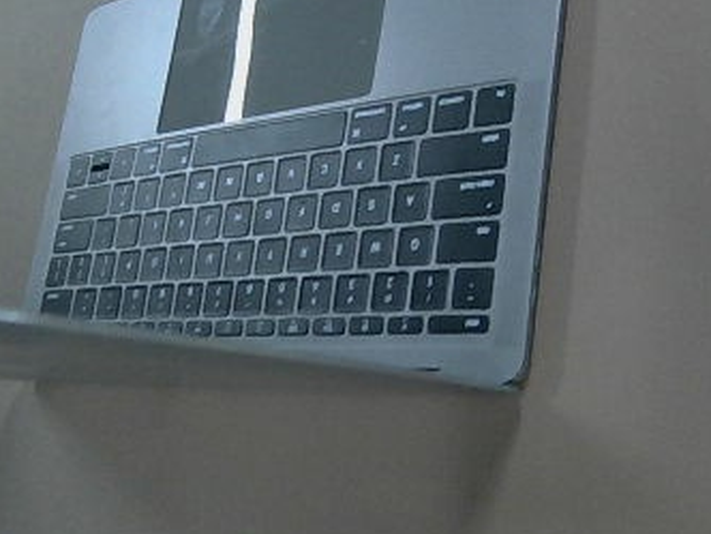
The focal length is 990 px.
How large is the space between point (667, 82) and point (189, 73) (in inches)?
9.93

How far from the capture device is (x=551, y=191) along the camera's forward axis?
14.53 inches

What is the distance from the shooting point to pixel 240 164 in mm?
465

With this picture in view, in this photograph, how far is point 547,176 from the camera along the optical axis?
0.368 m

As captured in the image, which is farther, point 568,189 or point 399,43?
point 399,43

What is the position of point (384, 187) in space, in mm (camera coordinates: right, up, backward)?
(12, 32, -408)

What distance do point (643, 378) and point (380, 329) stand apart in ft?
0.351

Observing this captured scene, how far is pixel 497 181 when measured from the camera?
1.231 feet

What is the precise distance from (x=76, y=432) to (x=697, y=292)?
1.038 feet

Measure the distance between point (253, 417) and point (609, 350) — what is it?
6.48 inches

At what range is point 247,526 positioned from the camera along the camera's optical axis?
0.414m

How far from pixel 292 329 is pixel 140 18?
229mm

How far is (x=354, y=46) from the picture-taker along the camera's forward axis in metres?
0.443

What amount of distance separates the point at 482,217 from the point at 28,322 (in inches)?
8.44

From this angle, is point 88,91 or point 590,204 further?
point 88,91

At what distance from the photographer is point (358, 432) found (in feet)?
1.287

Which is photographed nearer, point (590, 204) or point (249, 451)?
point (590, 204)

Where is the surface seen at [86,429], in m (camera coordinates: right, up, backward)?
(-0.134, -0.081, -0.495)

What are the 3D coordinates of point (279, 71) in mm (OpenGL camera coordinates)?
(-35, 90, -468)

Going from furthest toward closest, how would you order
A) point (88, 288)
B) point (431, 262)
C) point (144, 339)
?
point (88, 288)
point (431, 262)
point (144, 339)

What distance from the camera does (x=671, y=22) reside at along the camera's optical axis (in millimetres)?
360

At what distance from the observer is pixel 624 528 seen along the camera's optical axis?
316 mm

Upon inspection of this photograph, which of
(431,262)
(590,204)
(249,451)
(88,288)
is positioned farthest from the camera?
(88,288)
